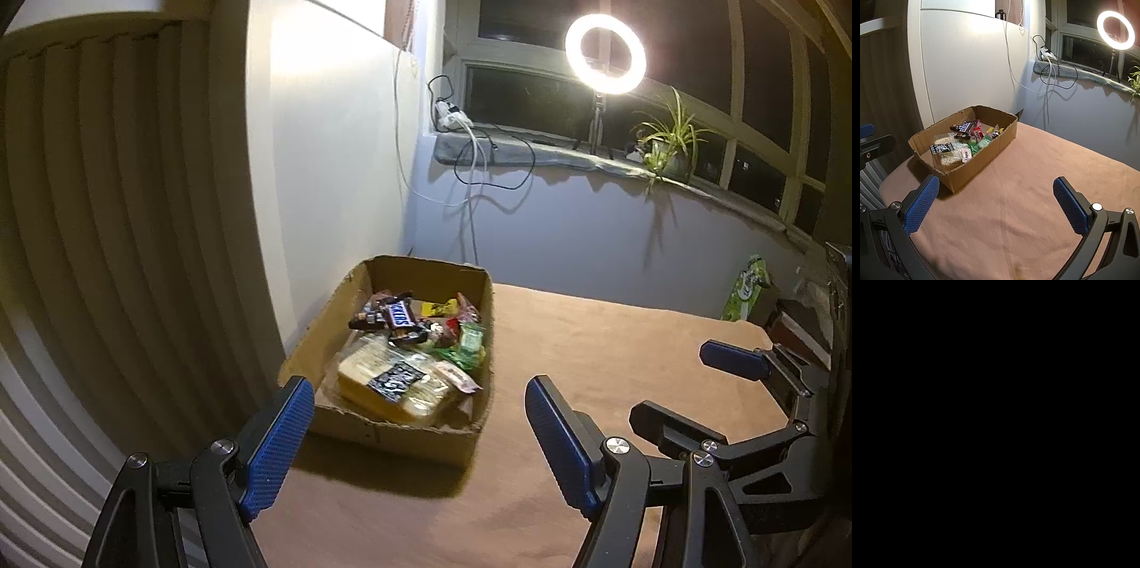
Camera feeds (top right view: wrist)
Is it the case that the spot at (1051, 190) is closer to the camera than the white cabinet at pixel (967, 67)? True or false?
True.
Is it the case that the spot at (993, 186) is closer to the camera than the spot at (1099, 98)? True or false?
True.
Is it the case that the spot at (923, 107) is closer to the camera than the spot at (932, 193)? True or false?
False.
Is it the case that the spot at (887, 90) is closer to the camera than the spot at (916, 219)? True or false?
False.
